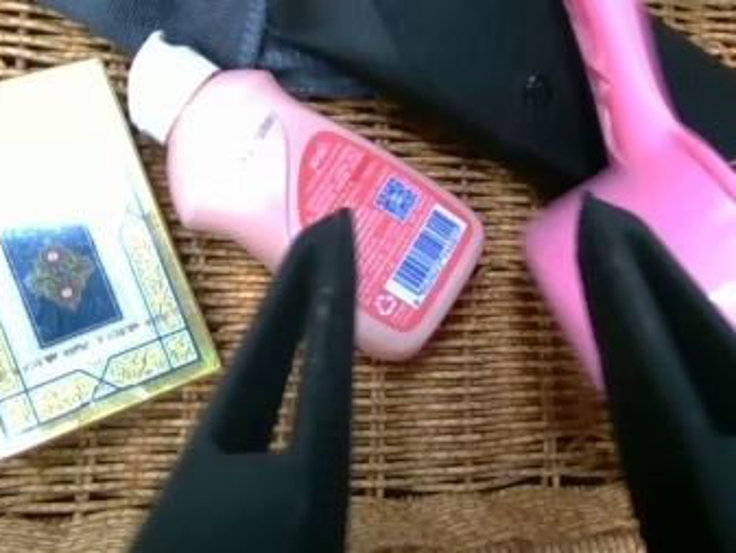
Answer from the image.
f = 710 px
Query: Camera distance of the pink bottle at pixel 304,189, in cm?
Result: 20.0 centimetres.
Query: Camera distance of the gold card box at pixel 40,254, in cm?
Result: 19.6 centimetres.
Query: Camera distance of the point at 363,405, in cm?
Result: 23.2 centimetres.
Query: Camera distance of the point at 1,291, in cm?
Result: 19.3 centimetres.
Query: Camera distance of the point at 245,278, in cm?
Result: 22.8 centimetres.
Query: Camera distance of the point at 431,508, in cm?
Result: 21.9 centimetres.
